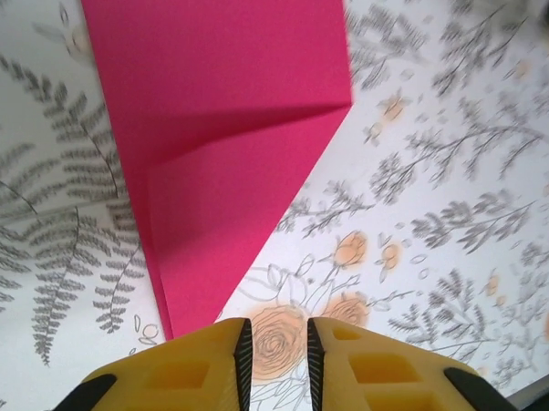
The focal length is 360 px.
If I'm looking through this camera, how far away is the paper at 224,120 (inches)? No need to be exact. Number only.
5

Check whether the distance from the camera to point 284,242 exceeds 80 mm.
yes

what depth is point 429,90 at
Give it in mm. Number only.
174

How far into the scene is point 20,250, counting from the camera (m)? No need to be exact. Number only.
0.11

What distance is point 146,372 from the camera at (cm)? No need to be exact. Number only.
7

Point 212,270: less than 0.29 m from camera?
yes

